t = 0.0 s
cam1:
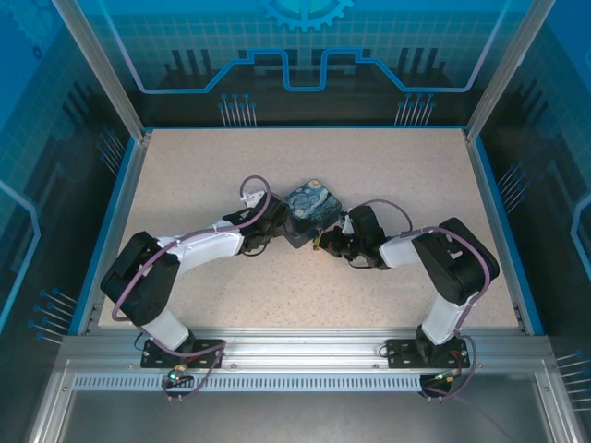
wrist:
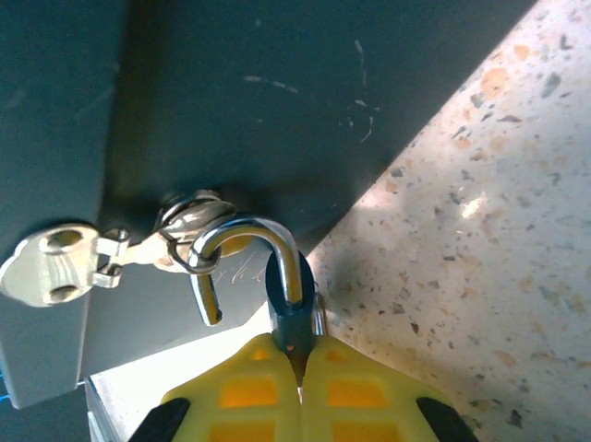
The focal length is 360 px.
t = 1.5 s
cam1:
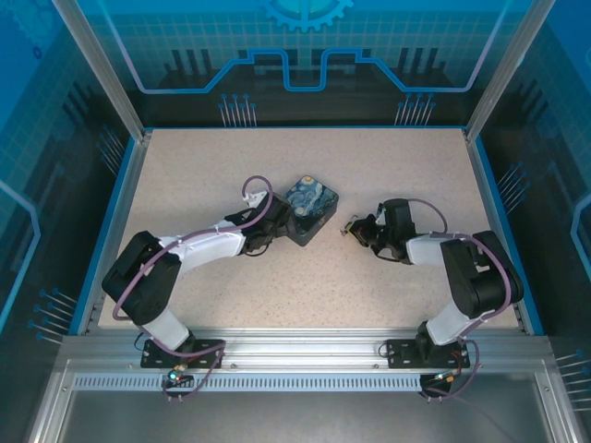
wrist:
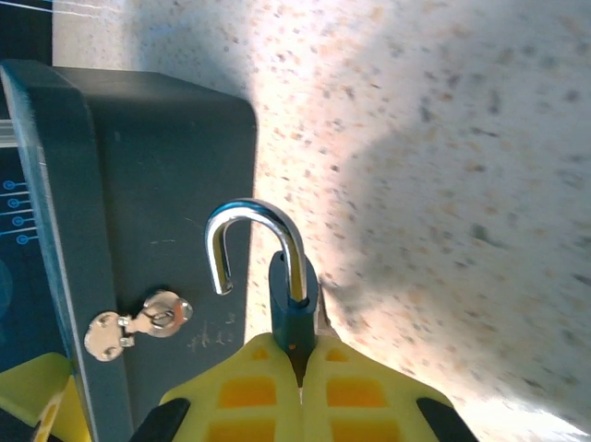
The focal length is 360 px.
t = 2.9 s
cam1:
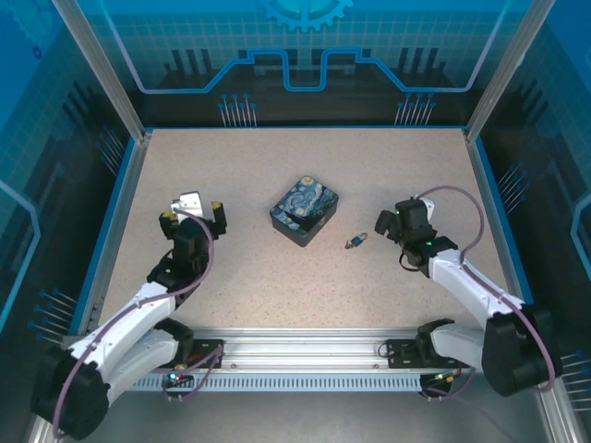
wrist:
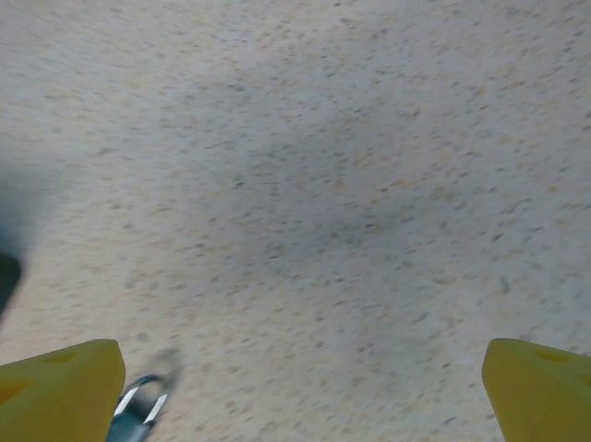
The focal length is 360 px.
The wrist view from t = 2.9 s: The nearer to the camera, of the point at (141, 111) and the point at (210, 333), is the point at (210, 333).
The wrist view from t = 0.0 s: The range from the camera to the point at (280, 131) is 6 cm.
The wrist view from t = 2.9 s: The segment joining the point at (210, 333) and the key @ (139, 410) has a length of 5 cm.
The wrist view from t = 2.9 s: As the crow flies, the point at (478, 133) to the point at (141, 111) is 22 cm.
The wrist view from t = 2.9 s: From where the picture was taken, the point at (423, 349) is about 17 cm away.
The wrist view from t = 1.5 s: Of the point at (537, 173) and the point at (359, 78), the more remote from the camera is the point at (359, 78).
